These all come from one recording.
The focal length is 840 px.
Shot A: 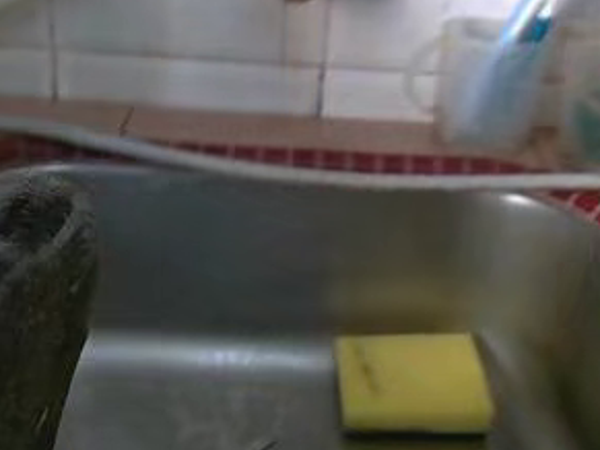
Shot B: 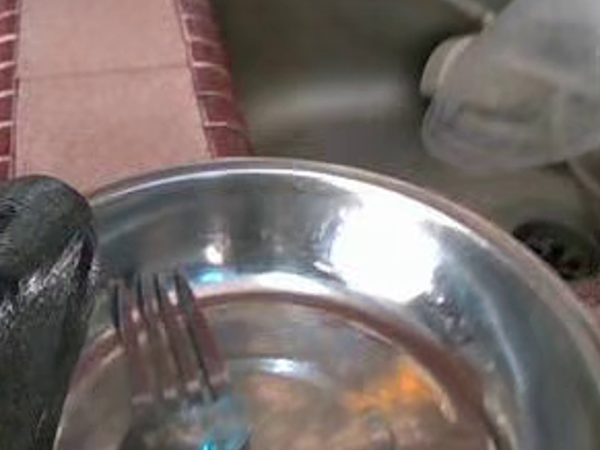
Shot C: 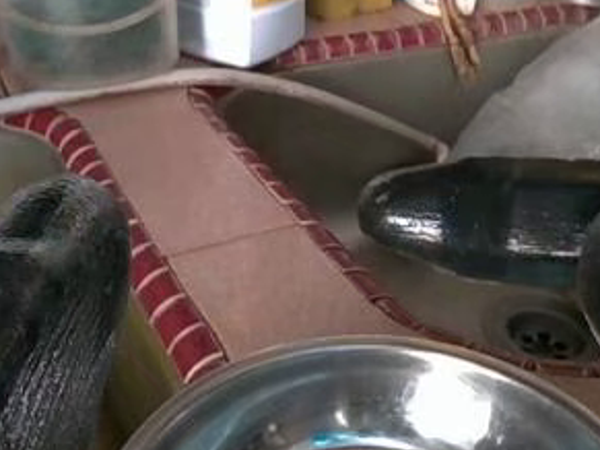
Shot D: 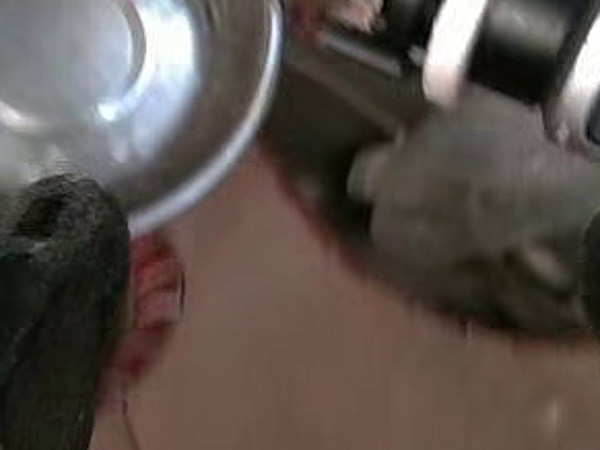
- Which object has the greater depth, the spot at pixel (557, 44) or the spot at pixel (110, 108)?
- The spot at pixel (110, 108)
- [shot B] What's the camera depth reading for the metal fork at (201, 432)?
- 0.196 m
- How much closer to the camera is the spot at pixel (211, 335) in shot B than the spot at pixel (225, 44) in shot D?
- 0.065 m
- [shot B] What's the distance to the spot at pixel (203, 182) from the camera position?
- 0.213 m
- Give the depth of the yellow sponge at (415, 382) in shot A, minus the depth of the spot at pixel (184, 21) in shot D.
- 0.262 m
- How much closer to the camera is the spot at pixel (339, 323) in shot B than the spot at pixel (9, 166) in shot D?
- 0.050 m
